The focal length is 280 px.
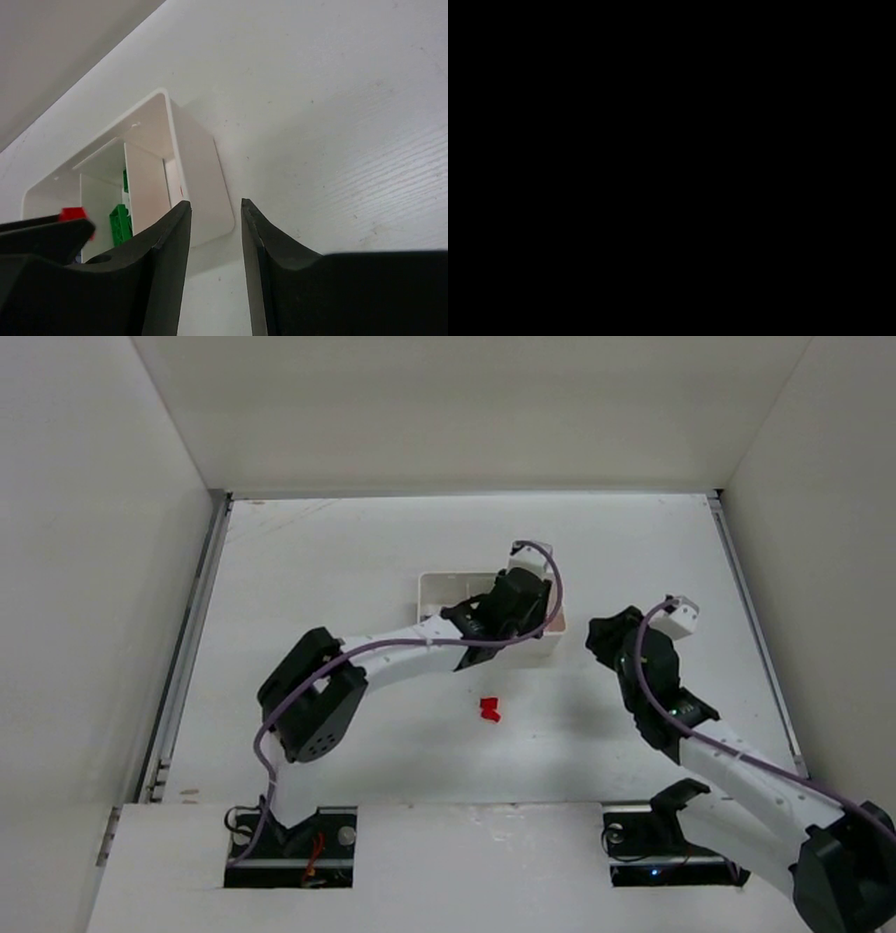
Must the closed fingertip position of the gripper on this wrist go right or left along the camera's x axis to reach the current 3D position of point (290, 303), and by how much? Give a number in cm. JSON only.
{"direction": "right", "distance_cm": 1.7}

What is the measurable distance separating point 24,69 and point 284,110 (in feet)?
1.785

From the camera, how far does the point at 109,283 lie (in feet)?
0.156

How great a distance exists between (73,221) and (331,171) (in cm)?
21.2

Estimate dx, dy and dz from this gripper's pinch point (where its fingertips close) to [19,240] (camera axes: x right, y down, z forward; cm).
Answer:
(-11.8, 2.3, 1.4)

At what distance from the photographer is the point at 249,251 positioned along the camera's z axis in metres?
0.099

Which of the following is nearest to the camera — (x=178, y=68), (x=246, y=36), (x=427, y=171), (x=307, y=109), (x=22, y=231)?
(x=22, y=231)

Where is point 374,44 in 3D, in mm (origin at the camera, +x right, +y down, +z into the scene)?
(141, -119, 260)

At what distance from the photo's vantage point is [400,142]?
0.745 feet

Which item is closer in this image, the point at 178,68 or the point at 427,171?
the point at 427,171

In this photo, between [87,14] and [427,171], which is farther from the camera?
[87,14]

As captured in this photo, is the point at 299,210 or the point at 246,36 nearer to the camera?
the point at 299,210

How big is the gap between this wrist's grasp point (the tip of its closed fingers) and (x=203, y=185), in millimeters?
100

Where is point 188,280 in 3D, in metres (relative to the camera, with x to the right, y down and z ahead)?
(-0.041, 0.121, 0.302)

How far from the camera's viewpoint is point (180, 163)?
0.734ft

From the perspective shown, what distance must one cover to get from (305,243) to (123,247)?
19.5 cm

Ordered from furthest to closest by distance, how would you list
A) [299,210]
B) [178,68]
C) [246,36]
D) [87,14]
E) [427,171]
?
1. [87,14]
2. [178,68]
3. [246,36]
4. [299,210]
5. [427,171]

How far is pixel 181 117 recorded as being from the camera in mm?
264

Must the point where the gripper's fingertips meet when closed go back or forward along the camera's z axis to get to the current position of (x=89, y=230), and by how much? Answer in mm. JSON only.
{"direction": "forward", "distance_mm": 46}

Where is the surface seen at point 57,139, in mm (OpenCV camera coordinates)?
(-340, -63, 554)

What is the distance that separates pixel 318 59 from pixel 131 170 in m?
0.231

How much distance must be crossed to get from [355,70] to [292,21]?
0.105 meters

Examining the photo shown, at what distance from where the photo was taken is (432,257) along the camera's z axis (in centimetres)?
3.4

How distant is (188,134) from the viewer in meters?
0.263

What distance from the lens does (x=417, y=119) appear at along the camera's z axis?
22.4 centimetres

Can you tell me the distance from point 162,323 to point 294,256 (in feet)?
0.152

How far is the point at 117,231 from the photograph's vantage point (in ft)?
1.114
